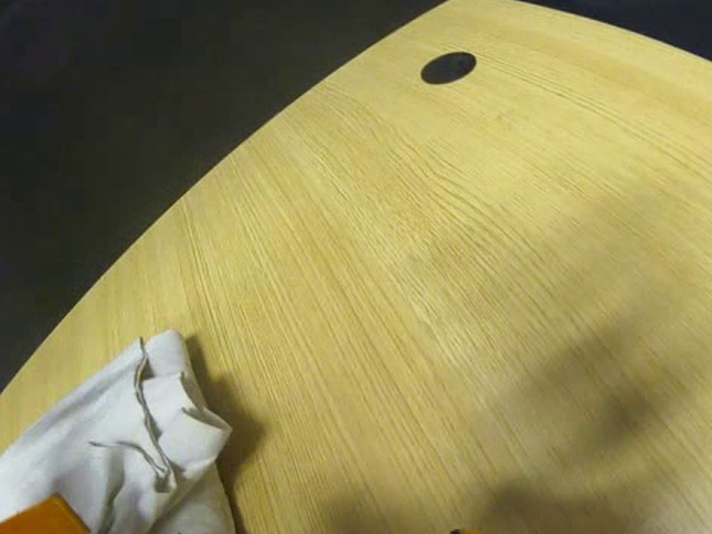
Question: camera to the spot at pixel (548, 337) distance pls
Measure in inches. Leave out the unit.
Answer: 9

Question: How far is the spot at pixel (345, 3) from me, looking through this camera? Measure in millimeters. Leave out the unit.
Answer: 446

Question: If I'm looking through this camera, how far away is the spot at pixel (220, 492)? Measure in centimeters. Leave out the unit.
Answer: 26

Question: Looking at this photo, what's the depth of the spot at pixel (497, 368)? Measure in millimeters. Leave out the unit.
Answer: 228

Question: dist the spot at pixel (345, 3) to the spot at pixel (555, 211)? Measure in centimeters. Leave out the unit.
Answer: 35

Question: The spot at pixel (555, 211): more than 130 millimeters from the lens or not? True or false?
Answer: True.

